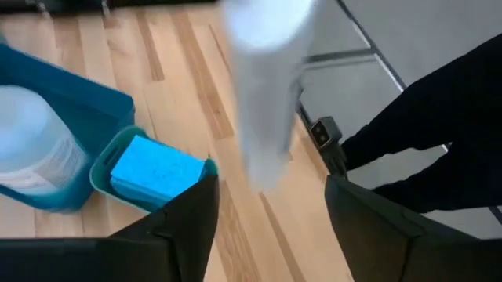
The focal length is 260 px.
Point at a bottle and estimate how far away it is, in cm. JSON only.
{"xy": [44, 157], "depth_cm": 25.6}
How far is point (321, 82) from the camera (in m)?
1.741
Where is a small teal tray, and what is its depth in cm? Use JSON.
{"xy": [100, 175], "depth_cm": 33.0}
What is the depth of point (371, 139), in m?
0.944
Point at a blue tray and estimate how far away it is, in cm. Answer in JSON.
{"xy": [95, 109], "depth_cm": 42.3}
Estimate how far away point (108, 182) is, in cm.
33.4
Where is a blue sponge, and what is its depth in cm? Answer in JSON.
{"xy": [155, 171], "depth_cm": 32.9}
